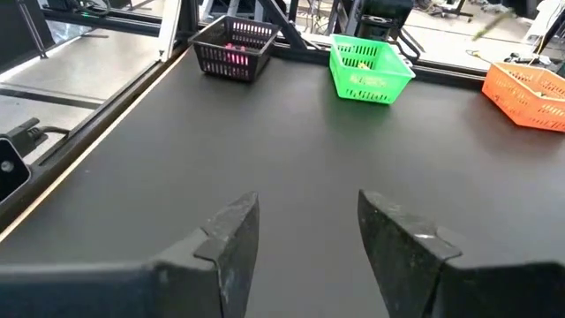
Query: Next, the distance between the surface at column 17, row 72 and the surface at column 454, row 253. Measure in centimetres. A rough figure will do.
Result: 252 centimetres
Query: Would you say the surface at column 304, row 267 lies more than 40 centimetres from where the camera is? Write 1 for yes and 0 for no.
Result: 0
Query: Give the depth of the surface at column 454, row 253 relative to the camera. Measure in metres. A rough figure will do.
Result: 0.06 metres
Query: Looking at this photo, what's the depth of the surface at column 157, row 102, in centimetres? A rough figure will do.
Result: 38 centimetres
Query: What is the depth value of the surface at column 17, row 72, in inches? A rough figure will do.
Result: 71 inches
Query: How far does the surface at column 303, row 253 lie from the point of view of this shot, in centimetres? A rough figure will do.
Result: 23 centimetres
